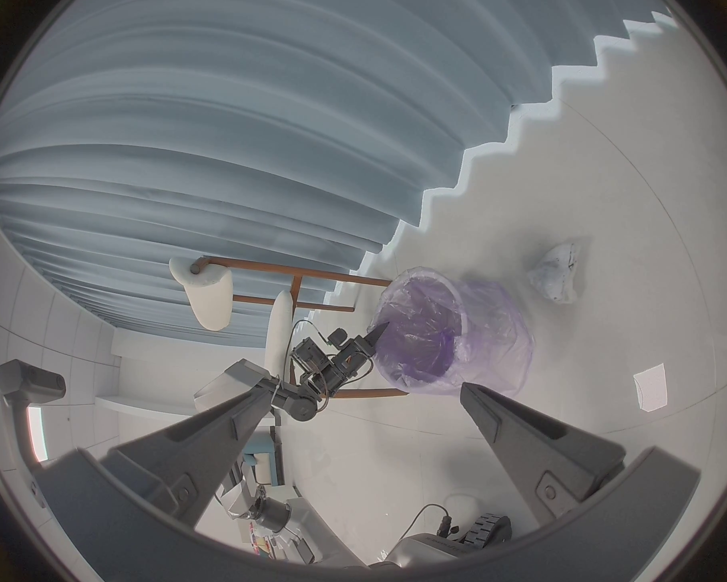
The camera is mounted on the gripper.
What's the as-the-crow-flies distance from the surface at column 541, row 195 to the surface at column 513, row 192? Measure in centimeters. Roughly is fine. 8
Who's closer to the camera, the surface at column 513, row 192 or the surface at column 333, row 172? surface at column 513, row 192
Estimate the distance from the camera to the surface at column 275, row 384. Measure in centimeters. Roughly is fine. 38
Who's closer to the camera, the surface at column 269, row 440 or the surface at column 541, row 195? surface at column 541, row 195
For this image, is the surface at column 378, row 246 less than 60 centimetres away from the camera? No
